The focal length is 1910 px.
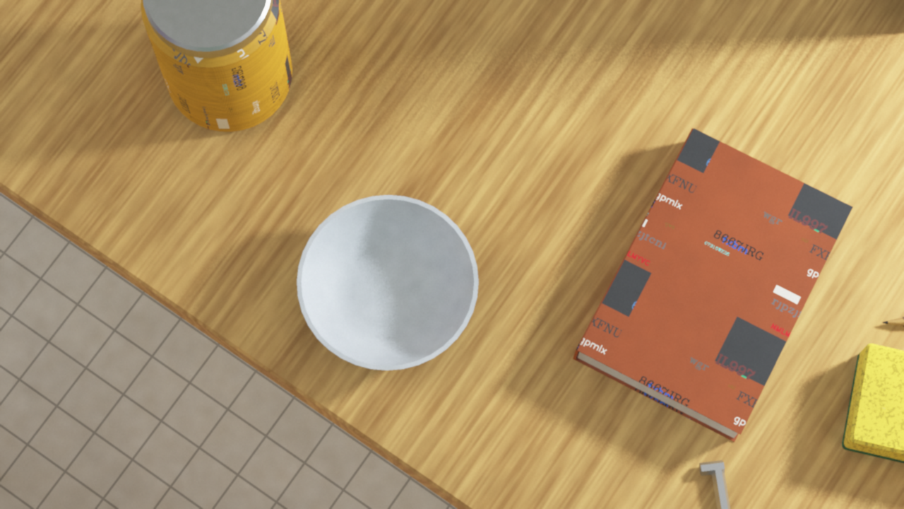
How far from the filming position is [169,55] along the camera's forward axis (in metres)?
1.221

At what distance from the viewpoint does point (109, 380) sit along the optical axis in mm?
1936

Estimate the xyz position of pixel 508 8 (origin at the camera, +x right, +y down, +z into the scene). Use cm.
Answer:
(4.0, -17.6, 137.1)

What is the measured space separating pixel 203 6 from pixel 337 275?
21.2 cm

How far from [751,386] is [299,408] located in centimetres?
75.4

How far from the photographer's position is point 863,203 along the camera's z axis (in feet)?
4.373

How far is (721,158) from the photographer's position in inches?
51.62

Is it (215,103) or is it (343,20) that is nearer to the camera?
(215,103)

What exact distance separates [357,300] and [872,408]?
352 mm

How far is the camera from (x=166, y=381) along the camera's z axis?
193.6 centimetres

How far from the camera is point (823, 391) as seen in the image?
129.5cm

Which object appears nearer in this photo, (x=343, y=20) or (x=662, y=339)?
(x=662, y=339)

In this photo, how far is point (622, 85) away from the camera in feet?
4.447

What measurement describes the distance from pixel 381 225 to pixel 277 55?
0.451 ft

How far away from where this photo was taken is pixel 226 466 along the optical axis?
191.3cm

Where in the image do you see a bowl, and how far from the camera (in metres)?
[387,282], 1.309 metres

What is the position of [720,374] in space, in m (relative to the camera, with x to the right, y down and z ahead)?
(0.178, 0.079, 1.269)
